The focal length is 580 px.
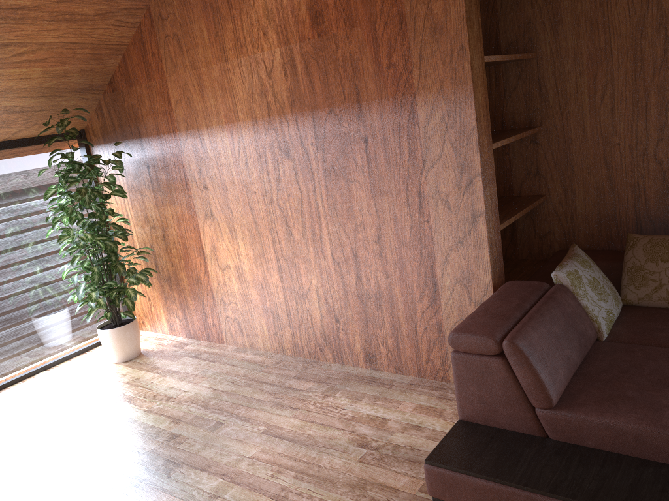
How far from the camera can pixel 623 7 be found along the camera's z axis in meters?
2.75

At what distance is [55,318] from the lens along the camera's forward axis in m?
4.07

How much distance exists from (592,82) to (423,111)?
3.23 feet

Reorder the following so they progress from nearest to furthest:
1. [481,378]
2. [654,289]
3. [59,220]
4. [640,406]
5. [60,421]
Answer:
[640,406] → [481,378] → [654,289] → [60,421] → [59,220]

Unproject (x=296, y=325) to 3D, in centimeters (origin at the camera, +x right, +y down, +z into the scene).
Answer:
(-28, 43, 347)

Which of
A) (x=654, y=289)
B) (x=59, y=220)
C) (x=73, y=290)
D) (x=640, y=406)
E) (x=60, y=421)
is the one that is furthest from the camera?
(x=73, y=290)

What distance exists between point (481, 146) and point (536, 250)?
42.7 inches

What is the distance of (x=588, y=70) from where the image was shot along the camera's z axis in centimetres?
291

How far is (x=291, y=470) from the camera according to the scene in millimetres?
2418

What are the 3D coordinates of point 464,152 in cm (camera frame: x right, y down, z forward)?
(52, -44, 253)

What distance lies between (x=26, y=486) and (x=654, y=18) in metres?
3.59

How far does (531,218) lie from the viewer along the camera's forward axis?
10.9 ft

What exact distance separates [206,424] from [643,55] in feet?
9.14

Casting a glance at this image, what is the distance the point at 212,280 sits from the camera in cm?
382

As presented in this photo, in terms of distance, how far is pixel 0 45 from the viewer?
3.03 m

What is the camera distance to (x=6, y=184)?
3798mm

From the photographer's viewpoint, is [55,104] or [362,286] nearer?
[362,286]

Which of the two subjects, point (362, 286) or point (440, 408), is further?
point (362, 286)

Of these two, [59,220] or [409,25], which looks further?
[59,220]

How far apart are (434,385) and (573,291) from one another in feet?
2.80

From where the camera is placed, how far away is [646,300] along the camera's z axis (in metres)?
2.66

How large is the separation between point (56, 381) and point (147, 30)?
90.5 inches

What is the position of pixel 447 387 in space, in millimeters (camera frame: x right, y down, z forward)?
(516, 667, 2894)
